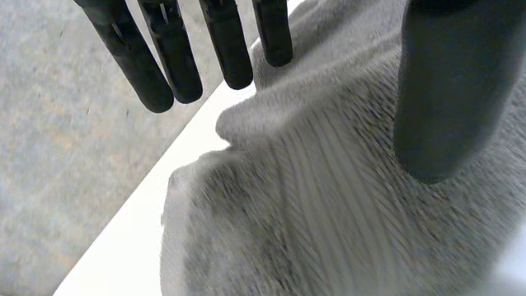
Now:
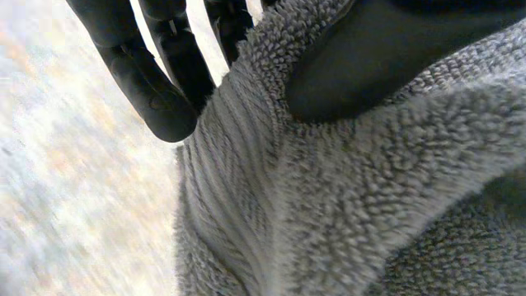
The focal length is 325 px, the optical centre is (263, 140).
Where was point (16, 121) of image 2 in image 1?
out of view
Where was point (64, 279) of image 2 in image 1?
out of view
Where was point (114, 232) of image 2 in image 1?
out of view
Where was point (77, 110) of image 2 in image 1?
out of view
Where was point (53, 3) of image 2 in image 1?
out of view
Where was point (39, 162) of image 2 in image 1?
out of view
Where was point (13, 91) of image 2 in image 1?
out of view
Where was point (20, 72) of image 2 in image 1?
out of view
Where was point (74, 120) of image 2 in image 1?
out of view
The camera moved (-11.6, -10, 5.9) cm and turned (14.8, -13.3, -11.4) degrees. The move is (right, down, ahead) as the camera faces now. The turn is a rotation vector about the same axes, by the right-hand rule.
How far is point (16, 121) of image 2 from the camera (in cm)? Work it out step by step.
Match in image 1: out of view, so can't triangulate
Depth ≈ 49.0 cm
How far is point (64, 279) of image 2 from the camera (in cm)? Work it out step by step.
Match in image 1: out of view, so can't triangulate
Depth ≈ 49.3 cm
